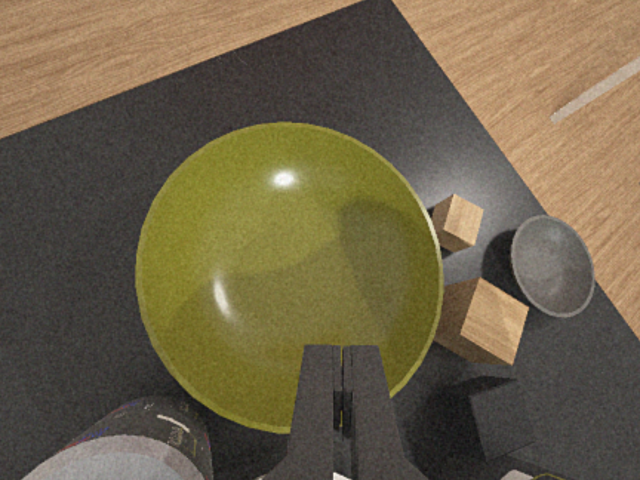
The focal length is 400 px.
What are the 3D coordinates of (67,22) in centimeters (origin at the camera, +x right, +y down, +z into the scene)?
(-64.3, -55.4, 104.2)

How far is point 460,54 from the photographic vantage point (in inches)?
55.07

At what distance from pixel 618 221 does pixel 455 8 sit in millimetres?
979

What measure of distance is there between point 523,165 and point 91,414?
56.59 inches

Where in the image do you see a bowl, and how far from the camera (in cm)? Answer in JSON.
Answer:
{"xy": [285, 267], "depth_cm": 27.8}

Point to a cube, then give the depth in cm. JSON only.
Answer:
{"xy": [480, 322], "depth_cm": 26.5}

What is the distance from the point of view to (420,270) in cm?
26.7

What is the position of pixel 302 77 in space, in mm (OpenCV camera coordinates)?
(-14, -131, 324)

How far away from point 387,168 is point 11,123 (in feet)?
3.42

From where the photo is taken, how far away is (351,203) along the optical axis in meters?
0.29

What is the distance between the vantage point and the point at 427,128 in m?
0.35

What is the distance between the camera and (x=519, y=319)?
27.3cm

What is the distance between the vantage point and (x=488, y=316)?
10.52 inches

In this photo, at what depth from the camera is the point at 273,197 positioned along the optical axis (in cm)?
28.1

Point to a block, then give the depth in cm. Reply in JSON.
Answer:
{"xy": [457, 222], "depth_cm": 29.9}

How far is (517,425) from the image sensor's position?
25.7 cm

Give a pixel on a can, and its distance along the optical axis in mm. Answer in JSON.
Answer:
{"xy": [125, 465], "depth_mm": 128}

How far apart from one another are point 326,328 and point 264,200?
97mm
